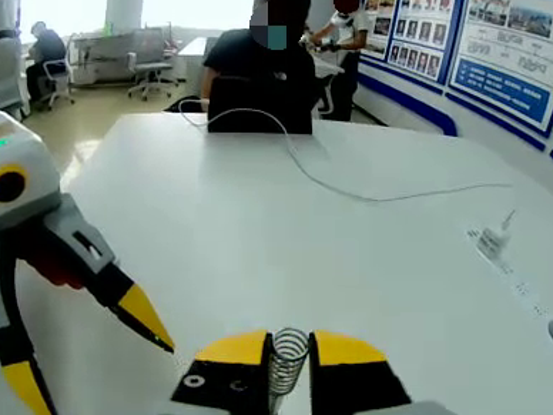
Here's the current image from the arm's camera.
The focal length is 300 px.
### What's the range from the camera to pixel 168,67? (in feet)
11.7 ft

### farther from camera: pixel 545,159 than pixel 331,191? True or false?
true

### camera to pixel 426,3 distance pls
(in feet)
7.7 ft

